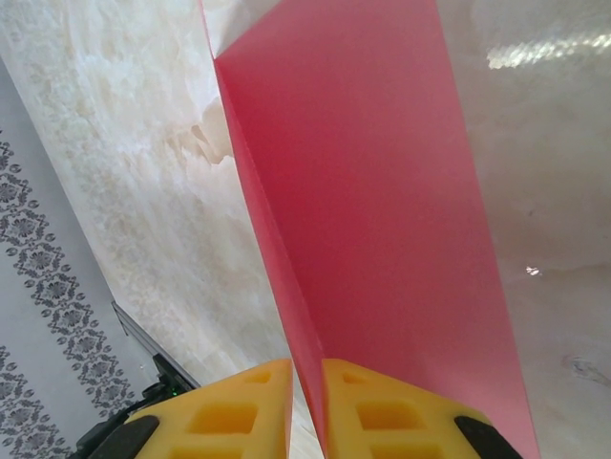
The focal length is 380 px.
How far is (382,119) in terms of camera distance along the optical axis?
0.106 metres

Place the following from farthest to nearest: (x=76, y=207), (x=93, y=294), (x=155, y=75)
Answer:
(x=93, y=294) → (x=76, y=207) → (x=155, y=75)

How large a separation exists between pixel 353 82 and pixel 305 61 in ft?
0.066

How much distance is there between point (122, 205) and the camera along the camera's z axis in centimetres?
35.1

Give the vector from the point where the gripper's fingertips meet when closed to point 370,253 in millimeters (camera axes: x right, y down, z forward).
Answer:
(22, -28, 39)

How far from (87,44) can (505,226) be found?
27.9 cm

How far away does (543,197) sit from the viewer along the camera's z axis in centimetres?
8.2

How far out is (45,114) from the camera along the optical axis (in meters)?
0.443

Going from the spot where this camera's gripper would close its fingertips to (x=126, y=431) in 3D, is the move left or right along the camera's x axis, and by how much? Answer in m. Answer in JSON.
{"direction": "left", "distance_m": 0.029}

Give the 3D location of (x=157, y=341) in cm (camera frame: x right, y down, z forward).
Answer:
(-20.3, 14.7, 50.9)

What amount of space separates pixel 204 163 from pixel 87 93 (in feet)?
0.558

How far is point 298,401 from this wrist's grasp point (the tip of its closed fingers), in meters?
0.154

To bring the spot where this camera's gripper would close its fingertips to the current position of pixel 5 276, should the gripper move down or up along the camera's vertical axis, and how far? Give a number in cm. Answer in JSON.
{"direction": "down", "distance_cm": 3.2}

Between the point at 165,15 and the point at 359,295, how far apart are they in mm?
147

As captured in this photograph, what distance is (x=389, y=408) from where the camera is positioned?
0.230 feet

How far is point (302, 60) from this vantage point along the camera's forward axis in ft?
0.389

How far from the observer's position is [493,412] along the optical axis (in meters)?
0.118

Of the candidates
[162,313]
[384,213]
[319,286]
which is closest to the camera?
[384,213]

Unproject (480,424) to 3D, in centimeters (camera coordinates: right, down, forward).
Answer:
(2.8, 3.1, 6.0)

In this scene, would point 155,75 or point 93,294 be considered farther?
point 93,294

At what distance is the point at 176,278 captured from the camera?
1.047 feet

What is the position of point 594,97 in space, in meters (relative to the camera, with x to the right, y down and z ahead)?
(0.054, -0.025, 0.069)

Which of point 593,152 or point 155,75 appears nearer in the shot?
point 593,152

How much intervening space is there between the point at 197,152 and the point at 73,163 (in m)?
0.324

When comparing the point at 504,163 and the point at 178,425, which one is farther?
the point at 504,163

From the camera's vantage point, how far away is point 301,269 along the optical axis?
16.8cm

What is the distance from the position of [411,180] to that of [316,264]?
0.209 feet
